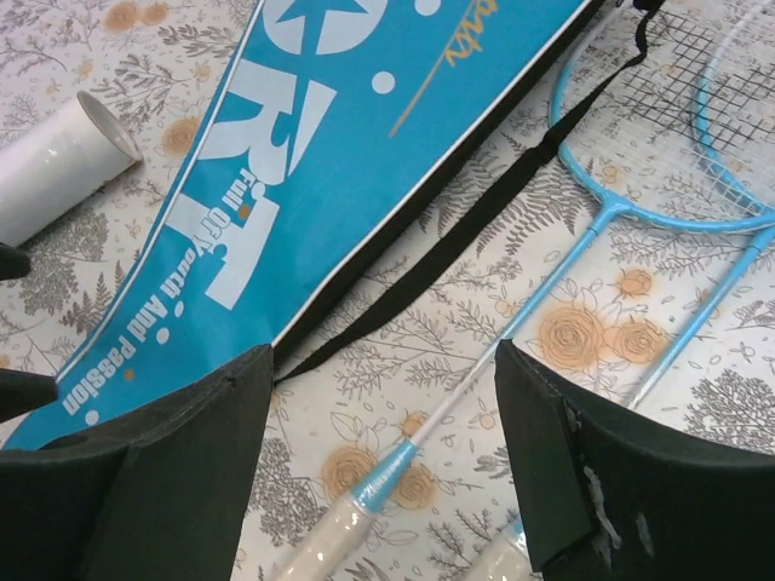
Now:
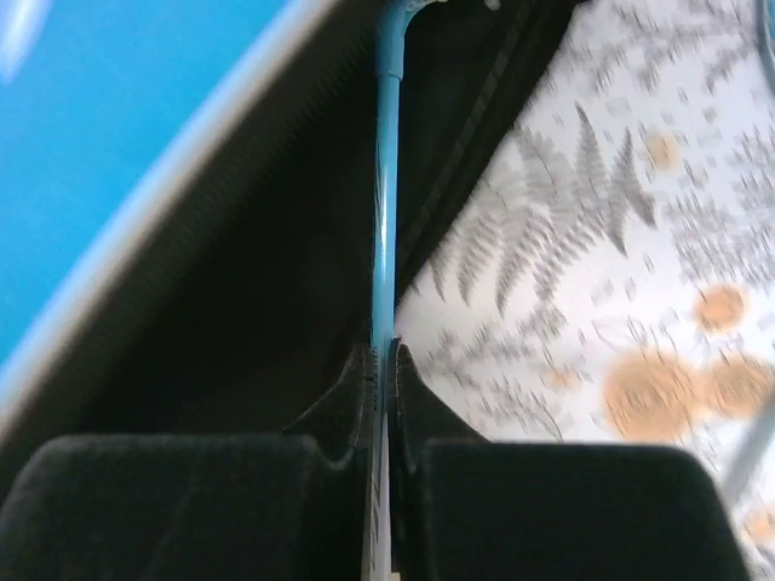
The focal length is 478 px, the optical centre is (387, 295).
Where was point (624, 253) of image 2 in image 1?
[573, 235]
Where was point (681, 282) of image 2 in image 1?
[609, 262]
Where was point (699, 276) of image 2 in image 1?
[623, 260]
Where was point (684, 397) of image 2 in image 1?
[597, 340]
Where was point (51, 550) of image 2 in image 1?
on the gripper
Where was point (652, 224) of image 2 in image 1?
[596, 220]
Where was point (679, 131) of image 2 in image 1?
[627, 166]
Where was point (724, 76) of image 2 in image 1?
[663, 136]
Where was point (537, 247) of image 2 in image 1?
[514, 220]
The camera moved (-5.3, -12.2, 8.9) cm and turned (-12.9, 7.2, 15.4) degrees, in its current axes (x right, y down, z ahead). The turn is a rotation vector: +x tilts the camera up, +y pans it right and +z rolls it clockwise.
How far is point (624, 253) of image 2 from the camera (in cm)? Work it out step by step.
Match in image 1: (573, 235)
Lens distortion: small
Without the rotation = (573, 235) rotated by (12.9, -7.2, -15.4) degrees = (479, 84)
Disparity in y = 84 - 253 = -169 px
Pixels from centre = 84 - 295 = -211 px
Depth = (focal length * move down - pixels from centre * move ahead) / disparity = (478 * (-12.2) - (-211) * 8.9) / (-169) = (-5831.6 - (-1877.9)) / (-169) = -3953.7 / (-169) = 23.4 cm
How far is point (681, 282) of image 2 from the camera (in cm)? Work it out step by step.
Match in image 1: (609, 262)
Lens distortion: small
Without the rotation = (609, 262) rotated by (12.9, -7.2, -15.4) degrees = (519, 104)
Disparity in y = 104 - 282 = -178 px
Pixels from centre = 104 - 295 = -191 px
Depth = (focal length * move down - pixels from centre * move ahead) / disparity = (478 * (-12.2) - (-191) * 8.9) / (-178) = (-5831.6 - (-1699.9)) / (-178) = -4131.7 / (-178) = 23.2 cm
